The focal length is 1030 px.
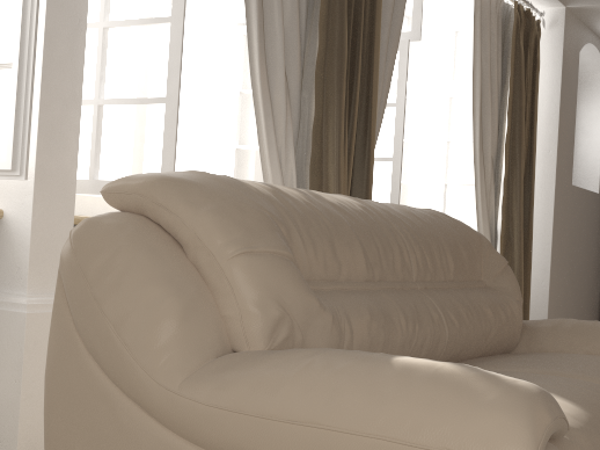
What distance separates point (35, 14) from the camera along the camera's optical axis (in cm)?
274

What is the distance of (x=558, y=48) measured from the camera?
21.2 ft

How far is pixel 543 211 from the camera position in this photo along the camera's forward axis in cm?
647

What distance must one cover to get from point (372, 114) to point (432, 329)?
65.2 inches

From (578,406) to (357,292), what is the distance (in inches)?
21.5

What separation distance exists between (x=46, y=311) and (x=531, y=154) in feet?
12.7

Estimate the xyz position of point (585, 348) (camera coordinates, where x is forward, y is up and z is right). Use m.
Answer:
(3.29, -0.38, 0.88)

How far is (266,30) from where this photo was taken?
3622mm

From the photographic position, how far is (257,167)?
502 cm

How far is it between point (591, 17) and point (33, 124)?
15.1 ft

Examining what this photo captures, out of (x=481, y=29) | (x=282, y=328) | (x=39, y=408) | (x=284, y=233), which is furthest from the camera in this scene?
(x=481, y=29)

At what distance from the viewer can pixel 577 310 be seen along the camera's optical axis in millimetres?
7102

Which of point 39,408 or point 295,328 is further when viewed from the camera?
point 39,408

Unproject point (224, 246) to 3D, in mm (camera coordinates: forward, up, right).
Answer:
(2019, -42, -150)

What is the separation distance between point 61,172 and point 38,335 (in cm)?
52

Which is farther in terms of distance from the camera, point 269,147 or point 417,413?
point 269,147

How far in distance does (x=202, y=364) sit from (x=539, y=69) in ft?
15.8

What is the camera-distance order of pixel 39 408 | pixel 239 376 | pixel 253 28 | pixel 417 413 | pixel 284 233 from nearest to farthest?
pixel 417 413, pixel 239 376, pixel 284 233, pixel 39 408, pixel 253 28

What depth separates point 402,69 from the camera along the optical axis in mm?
5149

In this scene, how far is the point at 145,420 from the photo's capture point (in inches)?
75.4

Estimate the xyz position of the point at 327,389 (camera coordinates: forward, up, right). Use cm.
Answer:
(175, -28, 4)

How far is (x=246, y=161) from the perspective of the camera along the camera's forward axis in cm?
501

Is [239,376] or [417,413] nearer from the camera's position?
[417,413]
